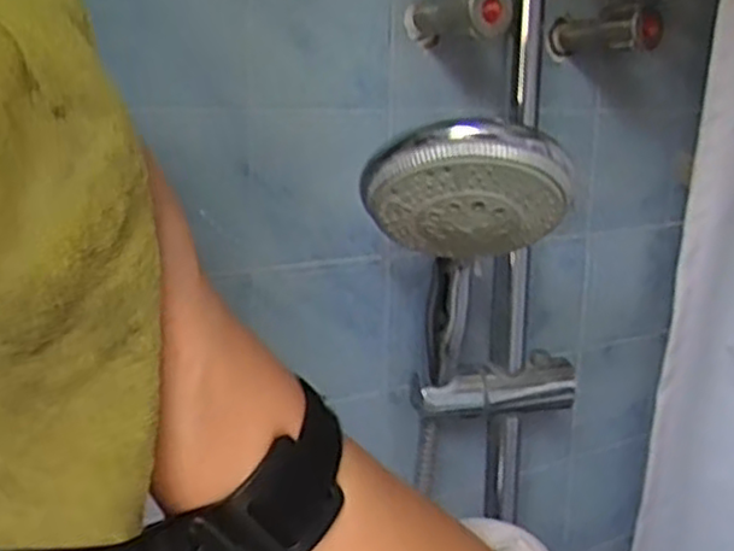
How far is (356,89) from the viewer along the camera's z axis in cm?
56.4

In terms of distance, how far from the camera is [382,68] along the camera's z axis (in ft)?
1.860

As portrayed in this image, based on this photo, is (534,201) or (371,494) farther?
(534,201)

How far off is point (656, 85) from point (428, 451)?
356 mm

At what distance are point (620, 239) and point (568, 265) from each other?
0.227ft

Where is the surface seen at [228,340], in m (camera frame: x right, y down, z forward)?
(-0.048, 0.023, 0.299)

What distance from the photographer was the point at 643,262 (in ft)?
2.462

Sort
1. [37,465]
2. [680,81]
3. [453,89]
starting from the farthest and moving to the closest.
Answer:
[680,81] → [453,89] → [37,465]

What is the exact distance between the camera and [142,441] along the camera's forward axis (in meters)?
0.257

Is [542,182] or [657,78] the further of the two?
[657,78]

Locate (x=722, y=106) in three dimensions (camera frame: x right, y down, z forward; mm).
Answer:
(239, -114, 568)

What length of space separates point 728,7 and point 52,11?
45.6cm

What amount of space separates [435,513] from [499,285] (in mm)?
274

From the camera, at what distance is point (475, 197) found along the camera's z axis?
428 millimetres

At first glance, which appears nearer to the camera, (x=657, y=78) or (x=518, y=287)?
(x=518, y=287)

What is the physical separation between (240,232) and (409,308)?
0.470 feet

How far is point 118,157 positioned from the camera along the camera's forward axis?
0.242 meters

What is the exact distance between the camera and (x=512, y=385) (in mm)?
603

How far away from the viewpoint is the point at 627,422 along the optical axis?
77.2 cm

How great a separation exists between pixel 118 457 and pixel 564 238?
1.621 feet

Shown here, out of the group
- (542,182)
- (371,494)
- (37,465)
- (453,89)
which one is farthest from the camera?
(453,89)

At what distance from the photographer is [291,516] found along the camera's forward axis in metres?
0.294

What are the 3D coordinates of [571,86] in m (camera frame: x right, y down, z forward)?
(0.158, -0.146, 0.655)
